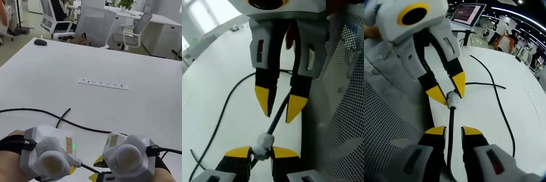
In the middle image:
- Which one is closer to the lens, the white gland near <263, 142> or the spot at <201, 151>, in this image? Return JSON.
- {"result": "white gland near <263, 142>"}
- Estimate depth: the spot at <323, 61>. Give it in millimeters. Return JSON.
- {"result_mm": 87}
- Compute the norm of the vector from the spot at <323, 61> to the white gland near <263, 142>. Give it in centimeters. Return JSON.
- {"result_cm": 10.1}
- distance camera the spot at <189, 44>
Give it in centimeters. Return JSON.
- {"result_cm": 212.7}
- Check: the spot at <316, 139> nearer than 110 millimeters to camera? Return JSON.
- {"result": false}
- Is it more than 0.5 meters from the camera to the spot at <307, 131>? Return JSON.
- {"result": false}
